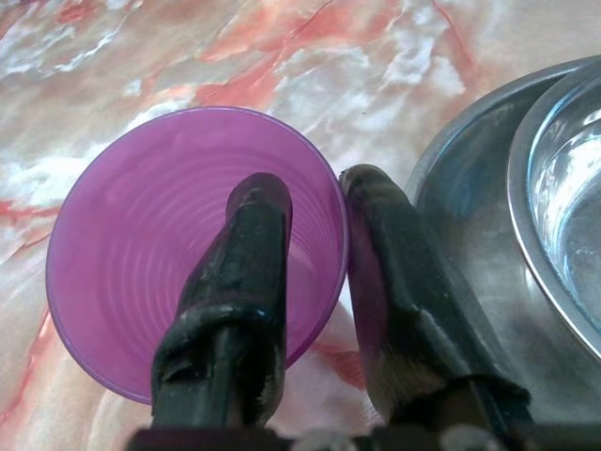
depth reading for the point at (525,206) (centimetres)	9.9
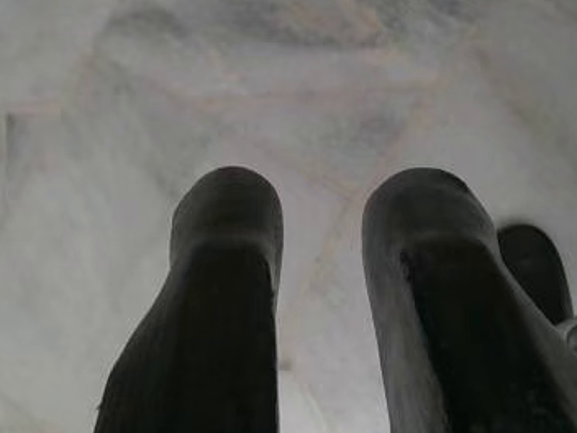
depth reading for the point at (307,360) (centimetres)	60.8
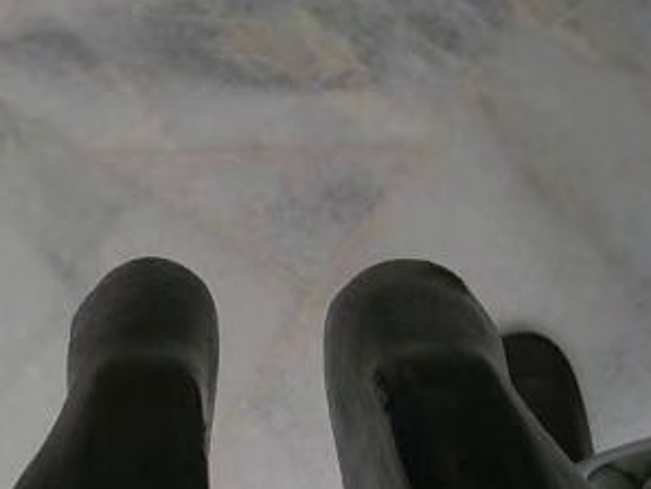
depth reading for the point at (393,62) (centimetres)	59.3
